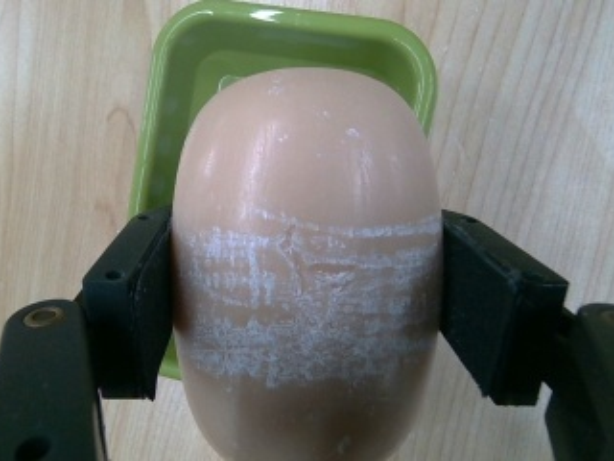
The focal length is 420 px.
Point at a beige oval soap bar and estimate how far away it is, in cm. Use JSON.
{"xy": [307, 250], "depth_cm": 6.5}
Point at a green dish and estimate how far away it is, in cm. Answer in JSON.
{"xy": [227, 41], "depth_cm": 13.8}
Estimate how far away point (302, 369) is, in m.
0.068
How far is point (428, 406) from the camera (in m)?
0.169
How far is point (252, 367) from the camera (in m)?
0.069
